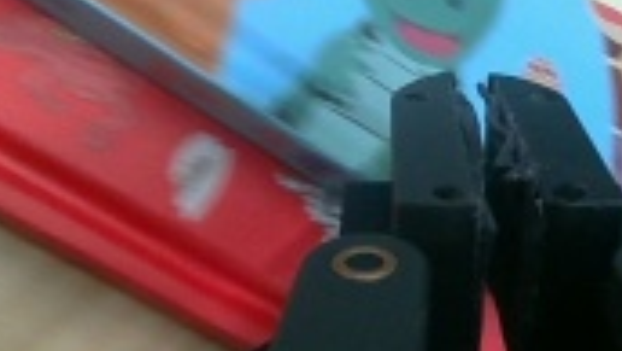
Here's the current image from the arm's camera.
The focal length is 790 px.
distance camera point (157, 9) 9.9 cm
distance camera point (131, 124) 11.3 cm
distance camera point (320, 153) 10.4 cm
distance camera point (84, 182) 11.1 cm
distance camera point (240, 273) 10.9 cm
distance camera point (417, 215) 7.5 cm
